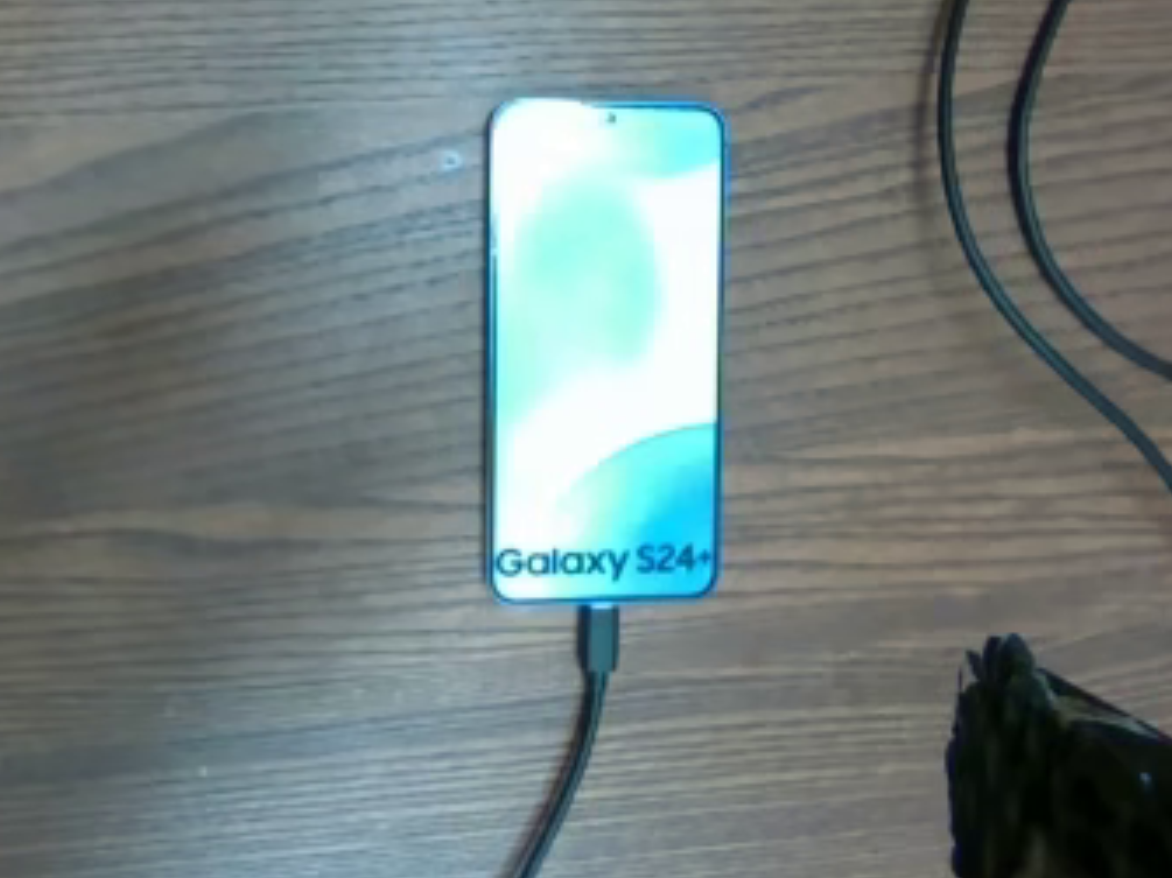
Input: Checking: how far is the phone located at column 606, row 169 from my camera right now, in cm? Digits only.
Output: 35.5
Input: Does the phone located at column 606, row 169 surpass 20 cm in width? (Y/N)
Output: N
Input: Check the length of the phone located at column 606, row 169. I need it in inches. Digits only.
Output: 6.2
